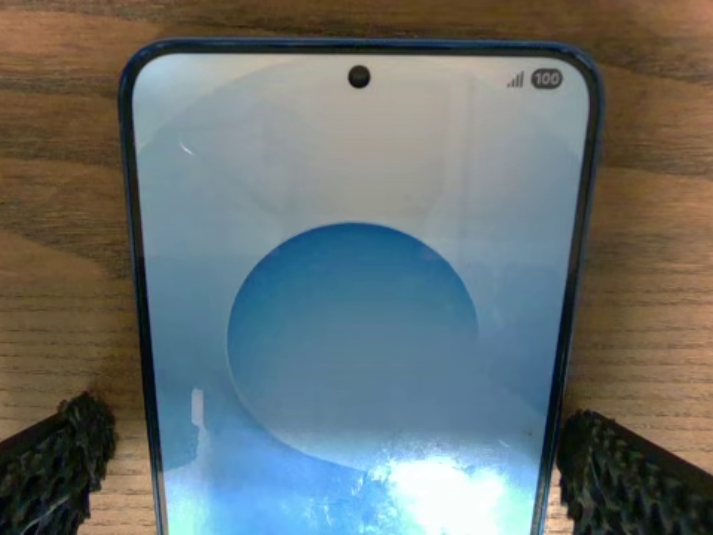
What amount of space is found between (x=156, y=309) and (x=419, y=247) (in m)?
0.047

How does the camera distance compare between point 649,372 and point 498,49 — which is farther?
point 649,372

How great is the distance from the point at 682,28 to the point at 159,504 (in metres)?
0.128

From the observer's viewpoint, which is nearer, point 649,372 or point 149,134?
point 149,134

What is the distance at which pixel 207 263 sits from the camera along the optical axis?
0.081 metres

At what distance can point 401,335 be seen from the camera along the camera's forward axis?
8.5 centimetres

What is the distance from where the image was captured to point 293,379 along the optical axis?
3.41 inches

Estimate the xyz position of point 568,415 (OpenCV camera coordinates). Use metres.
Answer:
(0.043, 0.030, 0.100)

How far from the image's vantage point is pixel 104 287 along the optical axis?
89mm

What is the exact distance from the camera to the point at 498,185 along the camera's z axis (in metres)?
0.079

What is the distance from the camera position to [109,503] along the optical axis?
10.0 centimetres

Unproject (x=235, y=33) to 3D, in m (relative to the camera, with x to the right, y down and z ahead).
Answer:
(-0.020, -0.039, 0.079)

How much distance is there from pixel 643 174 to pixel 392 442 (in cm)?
6.6

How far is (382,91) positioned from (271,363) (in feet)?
0.162

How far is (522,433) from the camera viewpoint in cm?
9.1

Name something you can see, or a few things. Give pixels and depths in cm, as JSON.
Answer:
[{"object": "phone", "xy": [352, 297], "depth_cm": 8.3}]

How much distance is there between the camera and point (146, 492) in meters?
0.100
